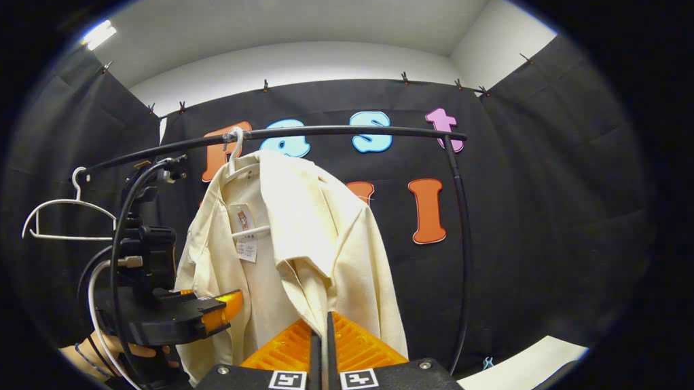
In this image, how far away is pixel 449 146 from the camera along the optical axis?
1.404 feet

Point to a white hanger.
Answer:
(240,137)

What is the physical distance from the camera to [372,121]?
41.00 inches

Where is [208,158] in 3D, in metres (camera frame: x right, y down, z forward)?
(-0.728, -0.240, 0.967)

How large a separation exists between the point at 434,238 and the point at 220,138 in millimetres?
933

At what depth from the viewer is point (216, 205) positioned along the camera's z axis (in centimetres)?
29.3

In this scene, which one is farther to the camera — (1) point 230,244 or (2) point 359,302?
(1) point 230,244

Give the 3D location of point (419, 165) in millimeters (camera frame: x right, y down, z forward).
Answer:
(356, -163, 1002)

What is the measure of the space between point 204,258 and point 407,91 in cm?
133.1

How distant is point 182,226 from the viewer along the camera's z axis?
890 millimetres

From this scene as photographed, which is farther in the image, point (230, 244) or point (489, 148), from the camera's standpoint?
point (489, 148)

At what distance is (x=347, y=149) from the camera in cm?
102.2

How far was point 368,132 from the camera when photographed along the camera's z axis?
1.330 ft

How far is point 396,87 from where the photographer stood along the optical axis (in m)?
1.14

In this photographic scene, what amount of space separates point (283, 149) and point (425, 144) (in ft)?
2.34

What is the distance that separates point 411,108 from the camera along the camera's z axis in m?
1.08

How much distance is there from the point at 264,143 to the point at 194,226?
83.1cm

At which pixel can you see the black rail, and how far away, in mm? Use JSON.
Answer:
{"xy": [358, 131], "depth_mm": 400}

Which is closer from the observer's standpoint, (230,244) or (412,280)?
(230,244)
